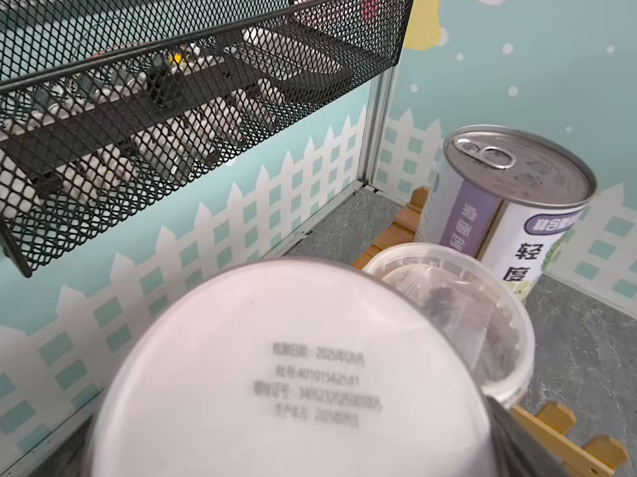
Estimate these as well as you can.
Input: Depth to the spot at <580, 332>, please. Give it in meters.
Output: 0.595
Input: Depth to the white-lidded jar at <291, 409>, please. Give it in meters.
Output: 0.079
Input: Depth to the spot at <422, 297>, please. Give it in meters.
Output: 0.154
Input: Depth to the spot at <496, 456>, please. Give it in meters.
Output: 0.082
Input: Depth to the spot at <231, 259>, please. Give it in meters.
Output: 0.604
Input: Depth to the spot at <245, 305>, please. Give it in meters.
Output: 0.092
